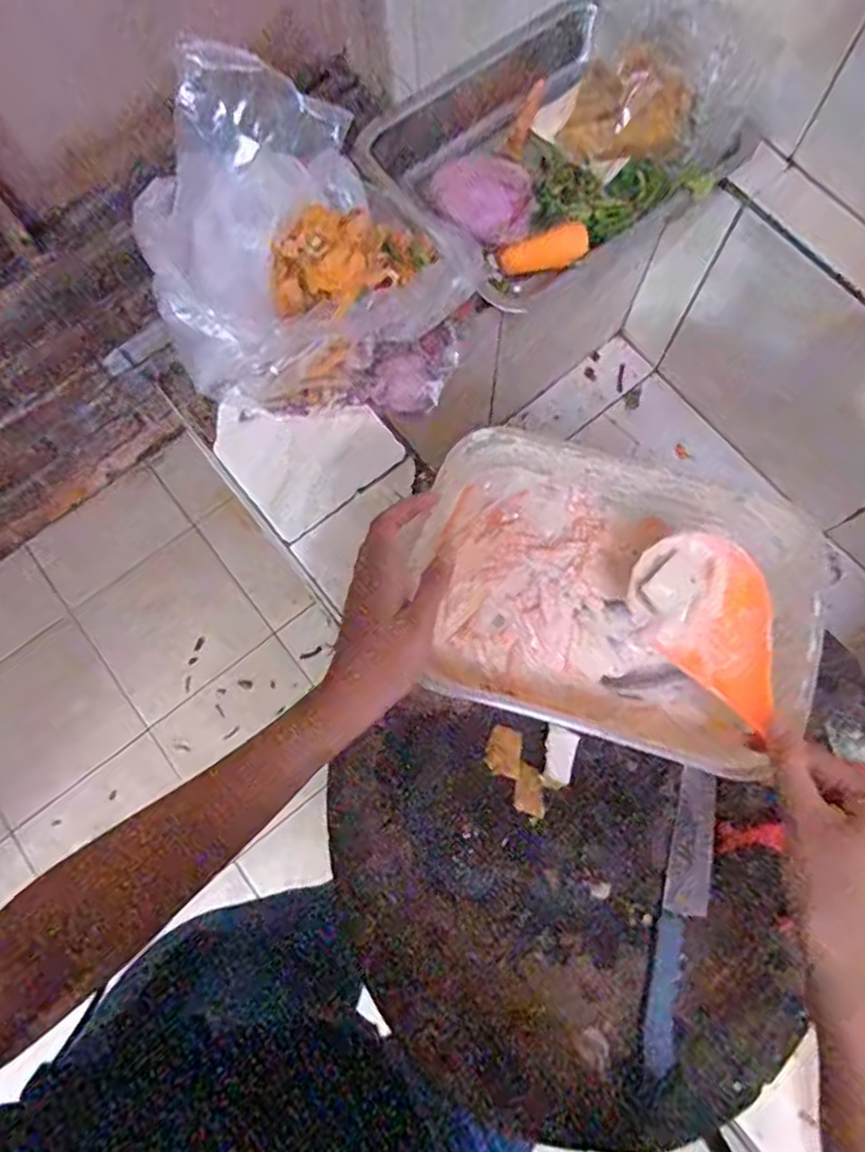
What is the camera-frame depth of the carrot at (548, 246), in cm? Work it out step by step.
Opposite edges: (500, 271), (588, 235)
Real size across the view ~ 8.4 cm
Apparent size = sqrt((588 - 500)**2 + (271 - 235)**2) = 95 px
Focal length ~ 670 px
Distance = focal length * real size / apparent size = 670 * 8.4 / 95 = 59.2 cm
